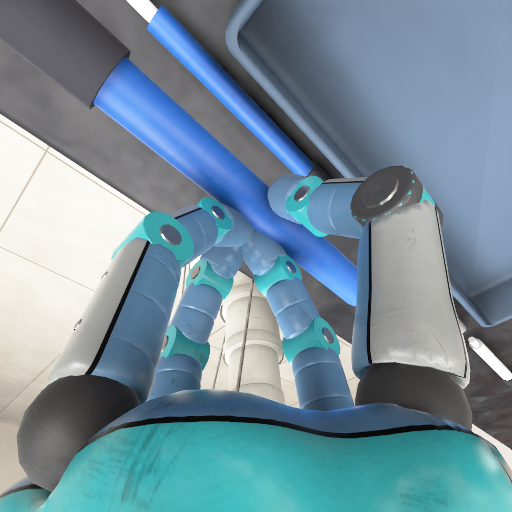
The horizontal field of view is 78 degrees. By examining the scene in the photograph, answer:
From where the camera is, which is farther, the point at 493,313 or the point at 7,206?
the point at 7,206

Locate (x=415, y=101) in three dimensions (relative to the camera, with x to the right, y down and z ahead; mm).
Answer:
(112, -109, 221)

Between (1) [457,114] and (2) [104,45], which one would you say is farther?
(1) [457,114]

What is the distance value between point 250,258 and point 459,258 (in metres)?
0.30

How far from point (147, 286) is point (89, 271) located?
1564 mm

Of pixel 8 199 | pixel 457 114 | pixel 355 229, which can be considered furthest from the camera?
pixel 8 199

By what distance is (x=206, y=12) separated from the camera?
7.43 inches

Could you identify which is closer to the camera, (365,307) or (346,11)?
(365,307)

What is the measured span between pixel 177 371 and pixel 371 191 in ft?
0.25

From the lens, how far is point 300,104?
0.21 metres

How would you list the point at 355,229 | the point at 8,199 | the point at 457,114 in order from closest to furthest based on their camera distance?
1. the point at 355,229
2. the point at 457,114
3. the point at 8,199

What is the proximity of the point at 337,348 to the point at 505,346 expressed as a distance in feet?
1.65

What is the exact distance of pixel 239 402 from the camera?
3.5cm

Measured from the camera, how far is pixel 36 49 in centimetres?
7.6

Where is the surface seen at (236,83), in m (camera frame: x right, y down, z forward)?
(-0.013, -0.114, 0.207)

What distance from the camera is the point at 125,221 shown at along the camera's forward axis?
1.26 m

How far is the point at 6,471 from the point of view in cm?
225.2

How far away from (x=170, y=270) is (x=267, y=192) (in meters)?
0.05

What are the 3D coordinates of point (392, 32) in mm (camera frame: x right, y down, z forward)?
(84, -138, 193)

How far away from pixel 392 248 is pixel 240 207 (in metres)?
0.06

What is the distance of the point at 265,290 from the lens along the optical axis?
0.392 feet

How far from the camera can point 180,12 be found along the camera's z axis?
18.8cm

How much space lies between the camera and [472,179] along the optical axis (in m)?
0.26
